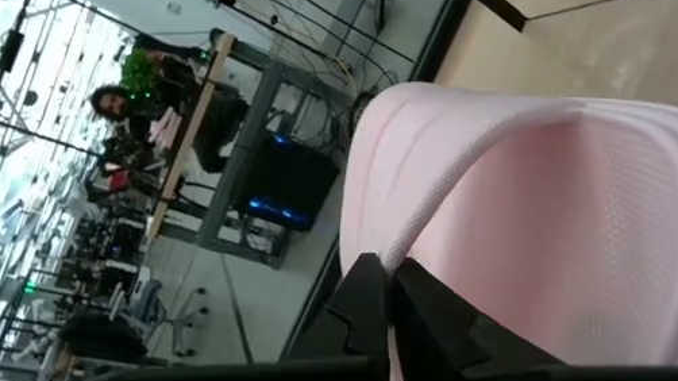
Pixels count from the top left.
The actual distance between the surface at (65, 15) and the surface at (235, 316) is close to 2.27 m.
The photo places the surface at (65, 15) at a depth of 2.75 m.
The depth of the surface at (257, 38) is 2.78 m.
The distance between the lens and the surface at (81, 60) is 2.88 m.
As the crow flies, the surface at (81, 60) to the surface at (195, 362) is 2.46 m.
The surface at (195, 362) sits 3.64 m from the camera.
